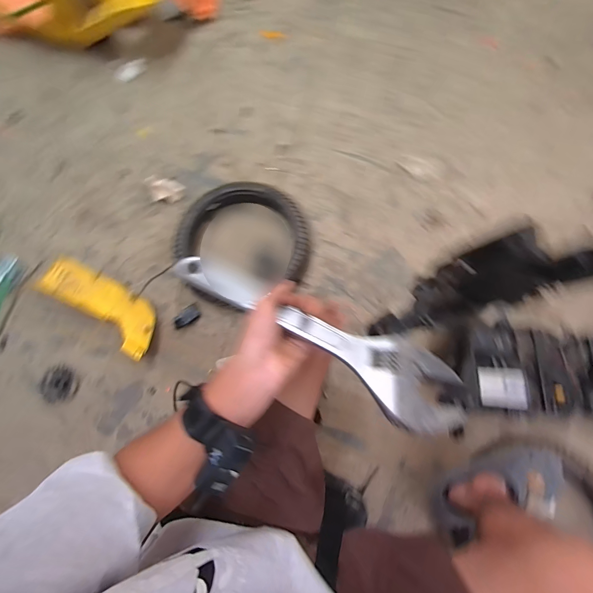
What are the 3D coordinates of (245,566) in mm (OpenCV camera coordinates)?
(-48, 254, 316)

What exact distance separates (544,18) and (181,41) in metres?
1.30

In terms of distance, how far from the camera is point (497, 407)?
758mm

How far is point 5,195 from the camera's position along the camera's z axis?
961 millimetres

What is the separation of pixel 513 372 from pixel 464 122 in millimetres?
782

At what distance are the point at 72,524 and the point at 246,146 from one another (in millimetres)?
1026

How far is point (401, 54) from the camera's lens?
1.13m

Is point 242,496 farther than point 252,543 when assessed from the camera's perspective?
Yes

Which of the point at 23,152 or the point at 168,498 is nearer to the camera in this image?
the point at 168,498

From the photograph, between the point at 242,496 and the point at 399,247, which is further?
the point at 399,247

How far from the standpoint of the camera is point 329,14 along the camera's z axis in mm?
1248

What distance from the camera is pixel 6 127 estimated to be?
100.6cm

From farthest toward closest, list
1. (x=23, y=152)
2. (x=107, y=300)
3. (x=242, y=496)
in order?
1. (x=23, y=152)
2. (x=107, y=300)
3. (x=242, y=496)

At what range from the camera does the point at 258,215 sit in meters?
0.93

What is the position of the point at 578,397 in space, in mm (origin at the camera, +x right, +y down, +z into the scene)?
(644, 230, 769)

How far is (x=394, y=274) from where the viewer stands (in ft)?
3.00

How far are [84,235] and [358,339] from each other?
2.960 feet

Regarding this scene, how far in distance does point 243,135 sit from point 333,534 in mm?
1059

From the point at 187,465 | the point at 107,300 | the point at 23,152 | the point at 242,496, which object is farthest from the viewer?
the point at 23,152

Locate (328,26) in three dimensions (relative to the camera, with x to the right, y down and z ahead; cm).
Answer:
(11.5, -98.6, 122.7)

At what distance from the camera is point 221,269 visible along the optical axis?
3.030ft

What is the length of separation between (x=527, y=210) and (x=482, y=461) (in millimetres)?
702

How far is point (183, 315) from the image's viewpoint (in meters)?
0.87
